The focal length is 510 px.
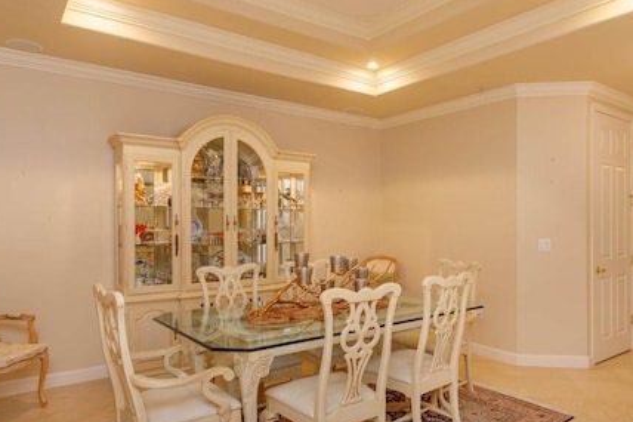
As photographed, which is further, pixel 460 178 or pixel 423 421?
pixel 460 178

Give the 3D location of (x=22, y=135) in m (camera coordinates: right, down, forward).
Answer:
(-2.13, -0.54, 3.95)

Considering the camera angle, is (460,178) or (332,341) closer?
(332,341)

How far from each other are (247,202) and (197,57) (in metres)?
1.30

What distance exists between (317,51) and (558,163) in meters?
2.29

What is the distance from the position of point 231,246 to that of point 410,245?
2.09 m

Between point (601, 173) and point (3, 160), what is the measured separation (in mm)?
4838

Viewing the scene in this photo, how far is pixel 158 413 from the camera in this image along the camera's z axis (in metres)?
2.21

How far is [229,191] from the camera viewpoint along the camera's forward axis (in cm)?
442

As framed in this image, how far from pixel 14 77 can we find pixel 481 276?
13.6ft

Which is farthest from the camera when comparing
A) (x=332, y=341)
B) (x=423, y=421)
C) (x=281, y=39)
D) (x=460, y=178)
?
(x=460, y=178)

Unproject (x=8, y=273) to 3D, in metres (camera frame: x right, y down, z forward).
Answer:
(-2.24, 0.46, 3.88)

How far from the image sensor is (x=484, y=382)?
3.86 meters

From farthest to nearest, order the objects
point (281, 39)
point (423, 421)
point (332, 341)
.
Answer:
point (281, 39), point (423, 421), point (332, 341)

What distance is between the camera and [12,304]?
389 cm

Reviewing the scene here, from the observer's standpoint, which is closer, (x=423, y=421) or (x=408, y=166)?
(x=423, y=421)

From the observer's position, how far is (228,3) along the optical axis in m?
3.46

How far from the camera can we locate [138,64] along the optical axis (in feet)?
13.4

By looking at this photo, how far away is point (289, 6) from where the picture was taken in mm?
3641

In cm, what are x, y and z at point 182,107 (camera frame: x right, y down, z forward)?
(-115, -89, 460)

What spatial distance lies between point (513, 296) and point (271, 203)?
2361mm

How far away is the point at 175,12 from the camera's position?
140 inches

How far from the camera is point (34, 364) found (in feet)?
13.0
